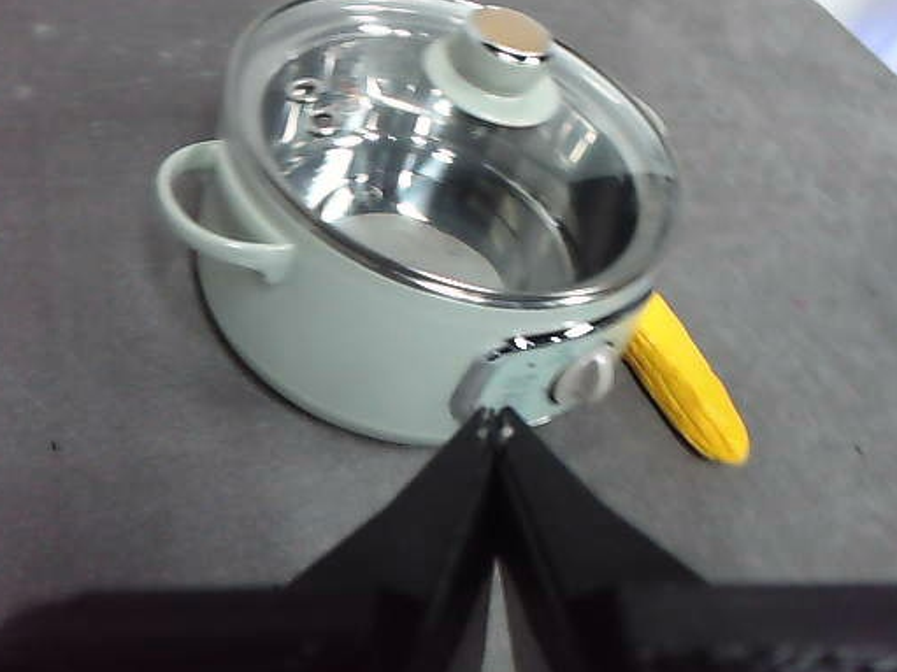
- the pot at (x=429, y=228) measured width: 0.221 m
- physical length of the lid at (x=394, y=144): 0.238 m
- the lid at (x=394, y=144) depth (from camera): 0.496 m
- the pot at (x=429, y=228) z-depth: 0.523 m
